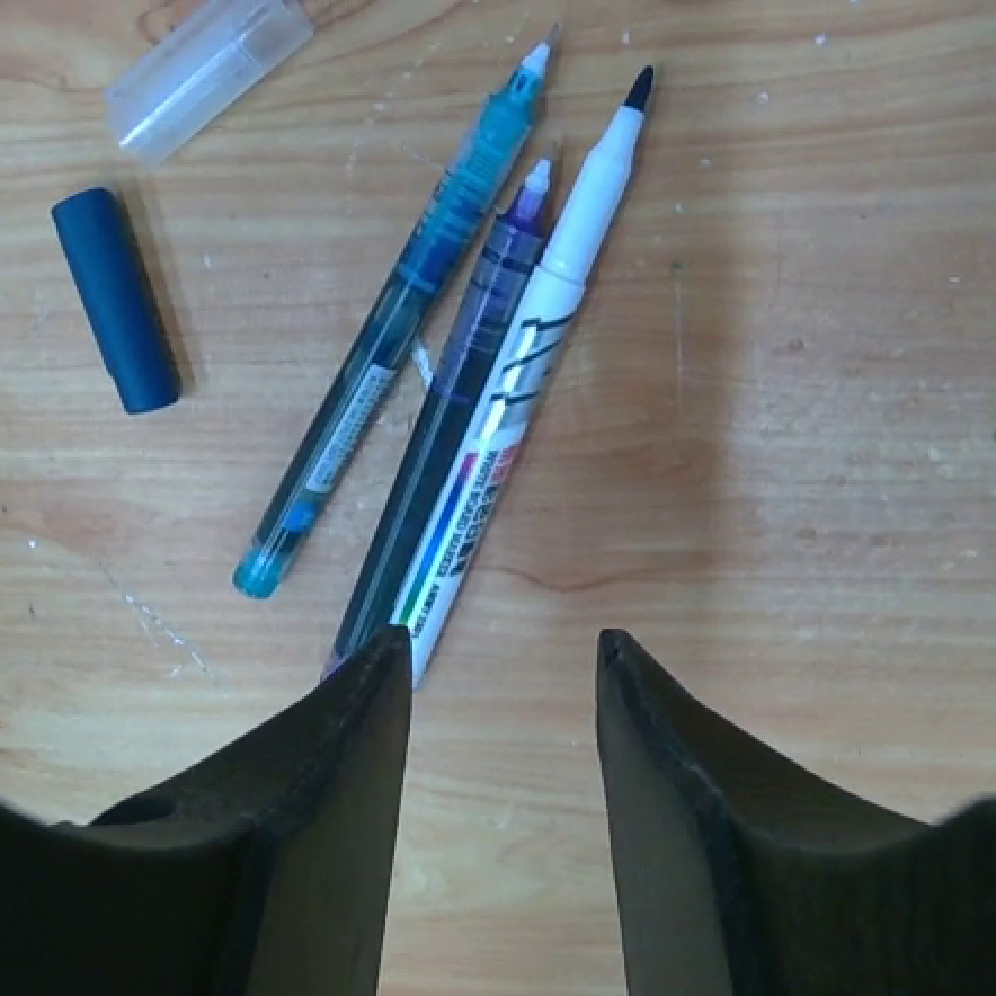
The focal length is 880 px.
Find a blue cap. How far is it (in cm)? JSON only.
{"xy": [93, 228], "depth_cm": 16.2}
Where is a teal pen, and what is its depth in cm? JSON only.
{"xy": [463, 199], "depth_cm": 15.2}
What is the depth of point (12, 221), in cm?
17.4
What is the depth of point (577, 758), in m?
0.20
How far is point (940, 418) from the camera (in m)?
0.16
